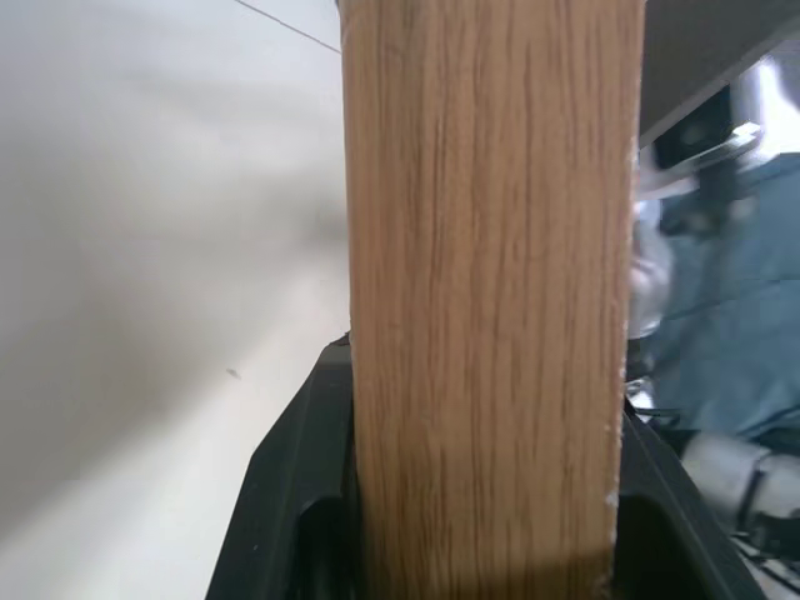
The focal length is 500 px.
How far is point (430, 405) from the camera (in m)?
0.058
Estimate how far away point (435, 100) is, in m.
0.057
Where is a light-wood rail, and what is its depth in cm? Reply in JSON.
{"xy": [486, 313], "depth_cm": 5.8}
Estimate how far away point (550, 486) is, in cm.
5.8
